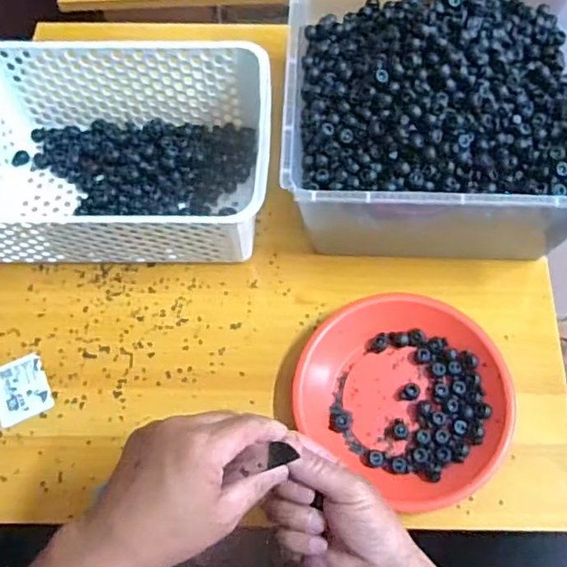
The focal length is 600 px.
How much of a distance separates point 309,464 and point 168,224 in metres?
0.245

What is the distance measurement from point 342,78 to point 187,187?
0.197 metres

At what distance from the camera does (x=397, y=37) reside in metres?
0.558

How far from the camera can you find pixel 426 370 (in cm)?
56.0

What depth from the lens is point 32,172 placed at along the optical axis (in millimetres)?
674

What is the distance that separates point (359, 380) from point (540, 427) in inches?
6.71

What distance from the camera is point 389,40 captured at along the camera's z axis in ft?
1.844

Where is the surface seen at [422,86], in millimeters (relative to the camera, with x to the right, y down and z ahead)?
(130, -179, 544)

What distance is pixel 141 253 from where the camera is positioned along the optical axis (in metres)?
0.594

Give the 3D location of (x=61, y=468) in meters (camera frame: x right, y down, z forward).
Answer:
(-0.196, 0.167, 0.543)

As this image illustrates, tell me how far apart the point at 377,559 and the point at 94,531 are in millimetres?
186

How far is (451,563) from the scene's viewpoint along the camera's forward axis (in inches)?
20.65

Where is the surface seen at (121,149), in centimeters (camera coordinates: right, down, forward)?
(-17.1, -14.3, 65.6)

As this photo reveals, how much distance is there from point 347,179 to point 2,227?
31.3 cm

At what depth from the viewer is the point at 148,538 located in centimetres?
35.2

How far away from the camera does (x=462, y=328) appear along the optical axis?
56.2 cm

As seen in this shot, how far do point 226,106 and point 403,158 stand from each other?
224 mm

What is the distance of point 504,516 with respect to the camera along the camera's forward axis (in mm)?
512
